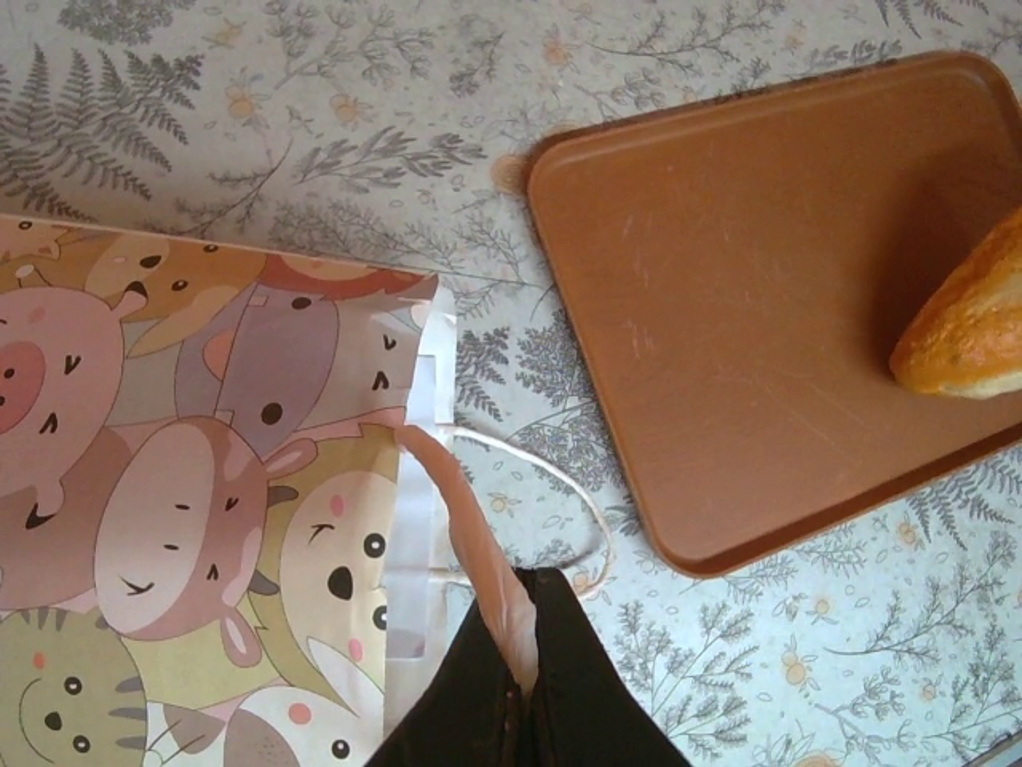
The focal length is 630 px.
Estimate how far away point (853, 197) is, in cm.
41.7
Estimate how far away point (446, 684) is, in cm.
6.1
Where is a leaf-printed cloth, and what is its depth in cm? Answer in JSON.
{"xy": [368, 131], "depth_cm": 36.1}
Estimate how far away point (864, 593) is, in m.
0.380
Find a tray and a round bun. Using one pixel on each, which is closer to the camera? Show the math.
Tray: at (746, 248), depth ≈ 39.4 cm
Round bun: at (960, 350), depth ≈ 35.2 cm
Compare the depths: 35.2 < 39.4
Closer to the camera: round bun
